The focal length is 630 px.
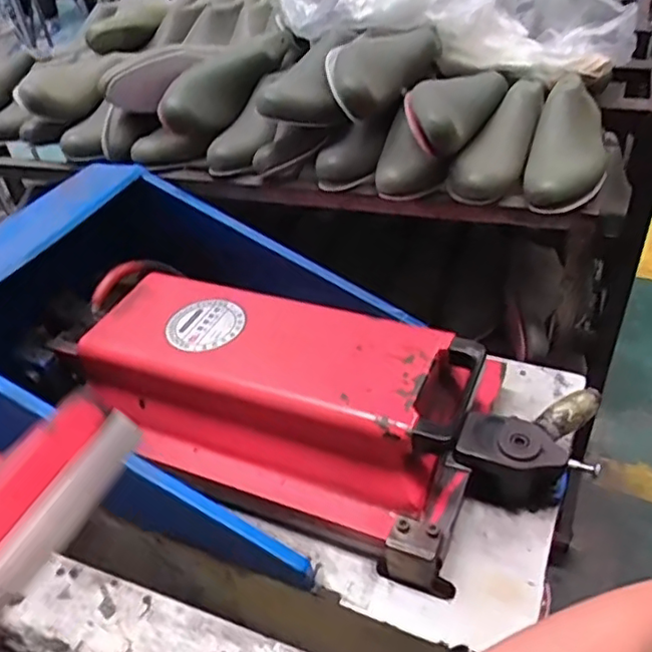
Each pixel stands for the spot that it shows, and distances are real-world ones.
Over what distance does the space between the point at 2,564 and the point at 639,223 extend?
3.417 feet

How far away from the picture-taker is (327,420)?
2.109 feet

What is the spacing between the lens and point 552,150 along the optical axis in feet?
3.003

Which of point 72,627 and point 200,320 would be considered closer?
point 72,627

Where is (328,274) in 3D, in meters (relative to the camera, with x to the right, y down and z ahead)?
(0.004, -0.073, 0.889)

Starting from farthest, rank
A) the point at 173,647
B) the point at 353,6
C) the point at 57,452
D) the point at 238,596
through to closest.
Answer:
1. the point at 353,6
2. the point at 238,596
3. the point at 173,647
4. the point at 57,452

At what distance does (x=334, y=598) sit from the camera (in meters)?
0.625

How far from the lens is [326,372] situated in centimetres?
68.3

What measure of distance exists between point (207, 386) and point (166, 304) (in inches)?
6.34

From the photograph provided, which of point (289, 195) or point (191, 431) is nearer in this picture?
point (191, 431)

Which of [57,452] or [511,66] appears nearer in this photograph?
[57,452]

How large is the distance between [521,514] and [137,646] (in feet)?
1.351

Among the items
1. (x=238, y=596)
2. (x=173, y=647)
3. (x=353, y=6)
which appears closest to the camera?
(x=173, y=647)

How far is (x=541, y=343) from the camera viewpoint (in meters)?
0.888

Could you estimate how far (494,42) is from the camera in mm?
908

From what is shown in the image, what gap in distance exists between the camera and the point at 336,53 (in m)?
0.820

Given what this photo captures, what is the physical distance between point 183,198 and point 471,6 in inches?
18.49

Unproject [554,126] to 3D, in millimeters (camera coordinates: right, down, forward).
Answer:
(320, -279, 881)

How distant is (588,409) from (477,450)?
144 mm

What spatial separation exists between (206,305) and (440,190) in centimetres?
33.0

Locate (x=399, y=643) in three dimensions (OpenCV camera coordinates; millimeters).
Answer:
(70, 303, 599)

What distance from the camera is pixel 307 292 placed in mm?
927

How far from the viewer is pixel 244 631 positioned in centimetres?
60.5
